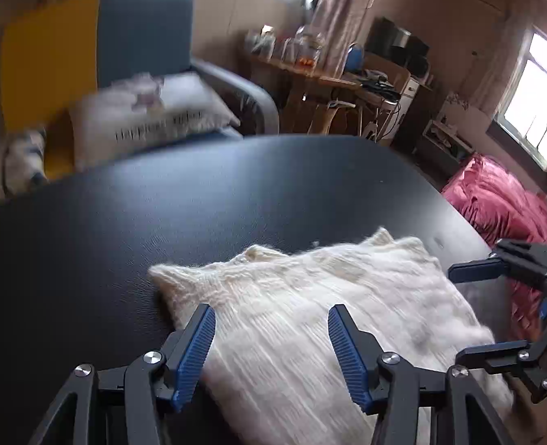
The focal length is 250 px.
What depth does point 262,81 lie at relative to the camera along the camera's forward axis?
4.379 ft

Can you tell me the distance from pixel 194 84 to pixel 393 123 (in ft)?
5.955

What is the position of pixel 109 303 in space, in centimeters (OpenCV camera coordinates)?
(-14.3, 6.7, 17.5)

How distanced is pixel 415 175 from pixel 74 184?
0.660 meters

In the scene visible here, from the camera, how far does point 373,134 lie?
5.667 ft

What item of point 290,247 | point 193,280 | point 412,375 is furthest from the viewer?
point 290,247

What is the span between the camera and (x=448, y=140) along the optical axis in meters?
1.974

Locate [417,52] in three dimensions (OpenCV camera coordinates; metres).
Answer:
(1.383, -1.680, 1.697)

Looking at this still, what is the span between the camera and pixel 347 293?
0.553ft

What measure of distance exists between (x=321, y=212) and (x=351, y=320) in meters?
0.231

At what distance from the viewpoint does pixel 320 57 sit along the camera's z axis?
4.170ft

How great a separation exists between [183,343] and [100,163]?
682 millimetres

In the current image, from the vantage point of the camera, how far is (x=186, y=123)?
69.9cm

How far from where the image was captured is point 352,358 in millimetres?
78

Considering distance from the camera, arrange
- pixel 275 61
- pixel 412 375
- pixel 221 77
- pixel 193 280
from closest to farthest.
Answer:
1. pixel 412 375
2. pixel 193 280
3. pixel 221 77
4. pixel 275 61

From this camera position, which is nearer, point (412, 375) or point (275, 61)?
point (412, 375)

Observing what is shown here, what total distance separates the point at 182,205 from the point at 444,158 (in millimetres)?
2574

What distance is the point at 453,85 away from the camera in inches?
71.04

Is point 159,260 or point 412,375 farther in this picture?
point 159,260

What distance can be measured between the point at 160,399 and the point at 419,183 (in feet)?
1.926

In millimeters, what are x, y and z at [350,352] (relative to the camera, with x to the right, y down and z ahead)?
(29, 49, 82)

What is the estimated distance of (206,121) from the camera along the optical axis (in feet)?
2.437

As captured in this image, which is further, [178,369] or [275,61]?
[275,61]
